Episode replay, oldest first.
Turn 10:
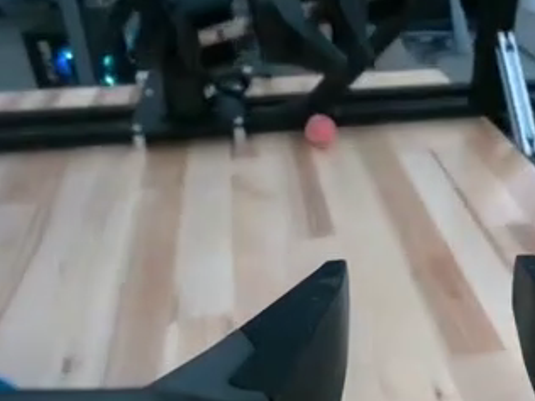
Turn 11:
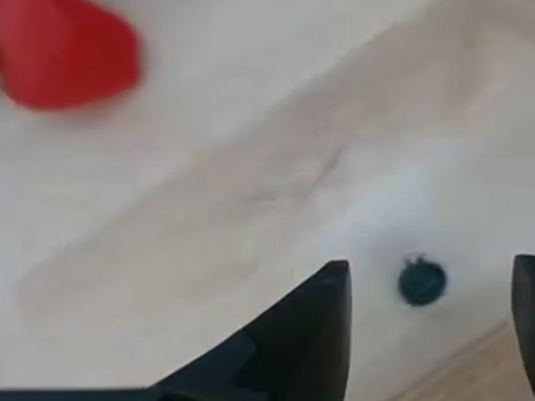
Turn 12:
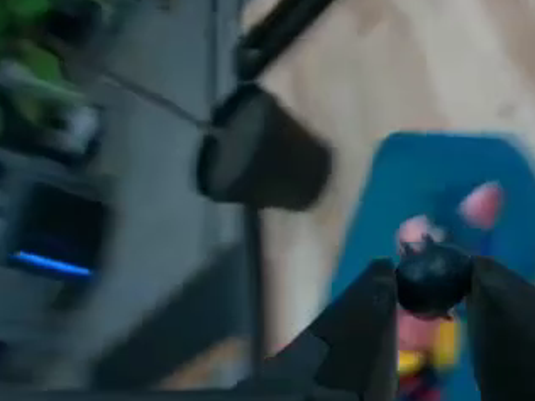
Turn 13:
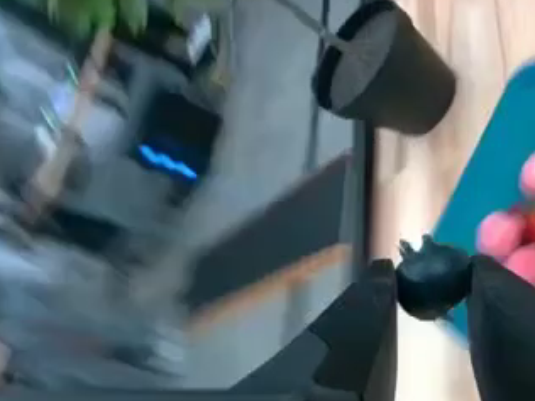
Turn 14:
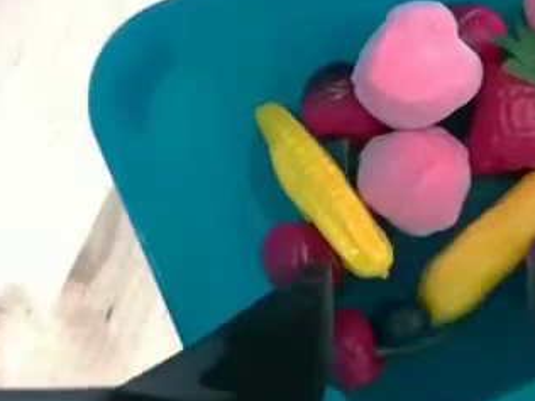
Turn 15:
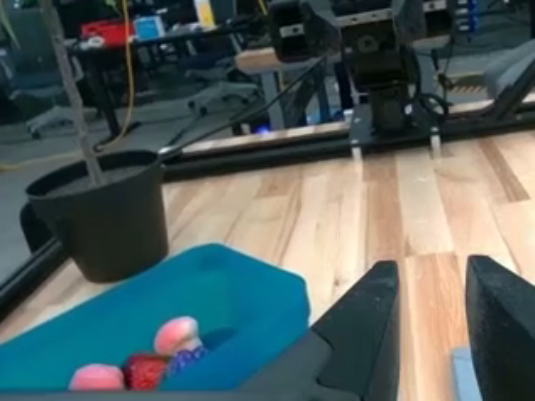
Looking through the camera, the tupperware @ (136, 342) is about 16.1 inches away.
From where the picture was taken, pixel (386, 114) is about 28.8 inches away.
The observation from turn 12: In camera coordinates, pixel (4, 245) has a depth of 137.2 inches.
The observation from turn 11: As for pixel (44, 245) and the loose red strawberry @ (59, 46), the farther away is pixel (44, 245).
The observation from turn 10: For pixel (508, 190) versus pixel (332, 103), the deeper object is pixel (332, 103).
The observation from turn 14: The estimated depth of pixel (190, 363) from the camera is 2.7 inches.
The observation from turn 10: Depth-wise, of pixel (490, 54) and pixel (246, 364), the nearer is pixel (246, 364).
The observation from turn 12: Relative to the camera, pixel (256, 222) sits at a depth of 25.0 inches.
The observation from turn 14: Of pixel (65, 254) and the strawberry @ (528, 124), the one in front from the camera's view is the strawberry @ (528, 124).
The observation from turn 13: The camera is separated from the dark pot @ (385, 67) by 18.3 inches.
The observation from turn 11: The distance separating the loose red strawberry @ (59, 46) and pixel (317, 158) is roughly 3.3 inches.
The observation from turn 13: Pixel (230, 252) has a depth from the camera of 117.6 inches.
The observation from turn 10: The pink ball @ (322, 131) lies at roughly 25.0 inches from the camera.
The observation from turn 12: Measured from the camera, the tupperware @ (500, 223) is 13.3 inches away.
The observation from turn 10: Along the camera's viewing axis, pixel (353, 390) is 13.6 inches out.
